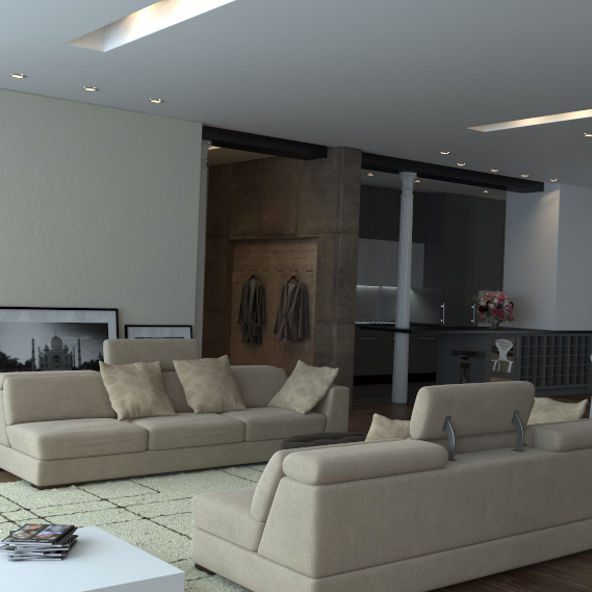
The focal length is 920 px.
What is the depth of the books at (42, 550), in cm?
408.5
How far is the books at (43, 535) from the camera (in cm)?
408.3
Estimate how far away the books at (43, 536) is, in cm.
408.6
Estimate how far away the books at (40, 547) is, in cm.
408.6
